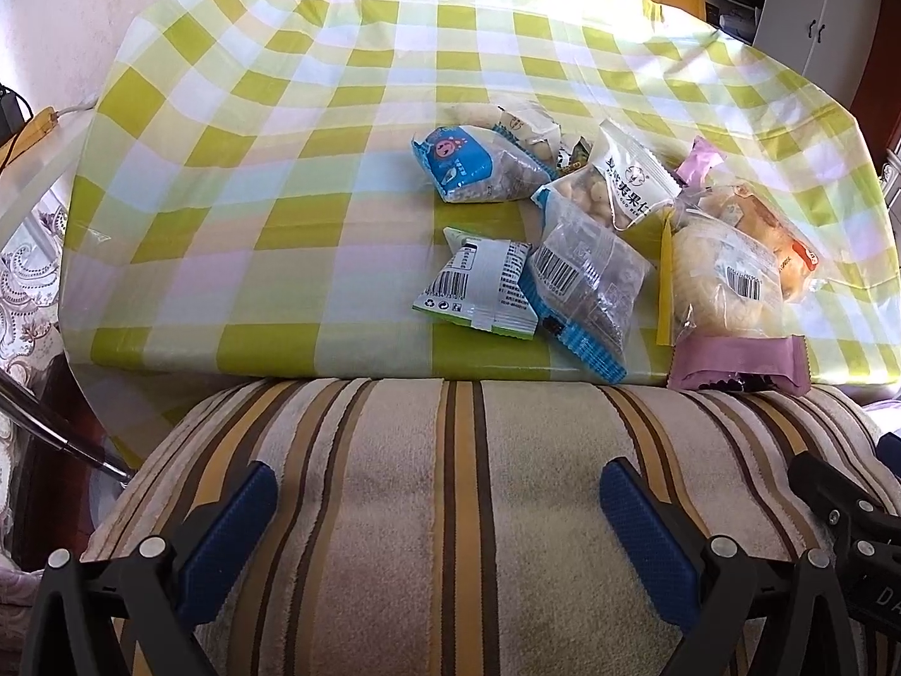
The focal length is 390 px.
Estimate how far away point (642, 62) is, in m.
0.399
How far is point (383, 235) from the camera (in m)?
0.224
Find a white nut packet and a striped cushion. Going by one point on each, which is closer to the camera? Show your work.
White nut packet: at (477, 290), depth ≈ 17.7 cm
Striped cushion: at (438, 590), depth ≈ 8.4 cm
Depths: 8.4 < 17.7
Closer to the camera: striped cushion
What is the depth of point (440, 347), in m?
0.185
